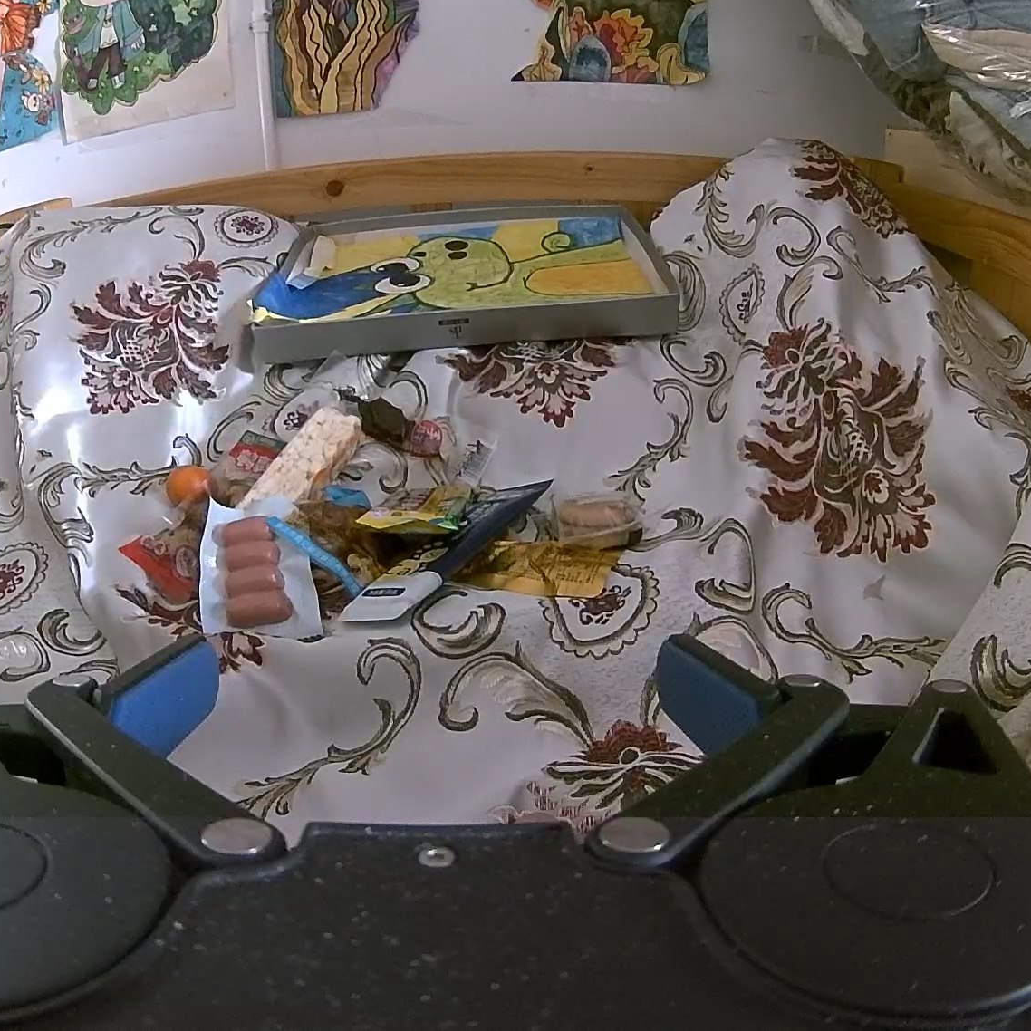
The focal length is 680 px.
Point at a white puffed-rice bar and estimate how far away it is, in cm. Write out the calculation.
Pixel: (331, 436)
Endpoints: (283, 449), (325, 485)
Size in the image = sqrt((325 - 283)^2 + (485 - 449)^2) = 55 px
Physical size ≈ 3.6 cm
Distance from the camera = focal length * physical size / size in the image = 680 * 3.6 / 55 = 44.5 cm
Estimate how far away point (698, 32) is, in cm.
63.5
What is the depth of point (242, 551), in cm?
36.3
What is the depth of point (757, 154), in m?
0.557
